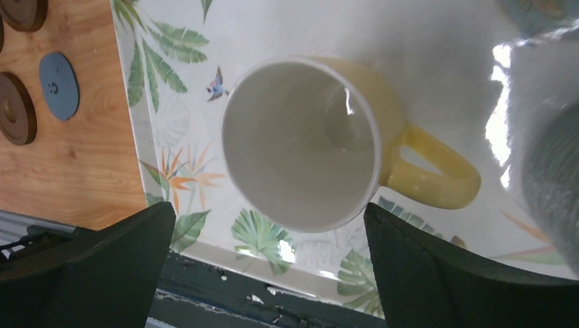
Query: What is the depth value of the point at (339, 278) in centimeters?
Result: The point at (339, 278) lies at roughly 28.0 cm from the camera.
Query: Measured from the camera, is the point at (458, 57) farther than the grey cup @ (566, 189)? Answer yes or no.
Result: yes
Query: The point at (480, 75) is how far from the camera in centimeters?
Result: Measured from the camera, the point at (480, 75) is 19.2 cm away.
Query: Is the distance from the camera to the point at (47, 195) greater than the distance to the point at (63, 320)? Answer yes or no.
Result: yes
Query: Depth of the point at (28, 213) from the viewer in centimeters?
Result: The camera sees the point at (28, 213) at a depth of 55.9 cm.
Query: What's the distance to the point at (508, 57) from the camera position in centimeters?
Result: Measured from the camera, the point at (508, 57) is 18.4 cm away.
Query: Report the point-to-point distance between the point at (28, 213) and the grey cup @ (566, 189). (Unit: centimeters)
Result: The estimated distance from the grey cup @ (566, 189) to the point at (28, 213) is 72.2 cm.
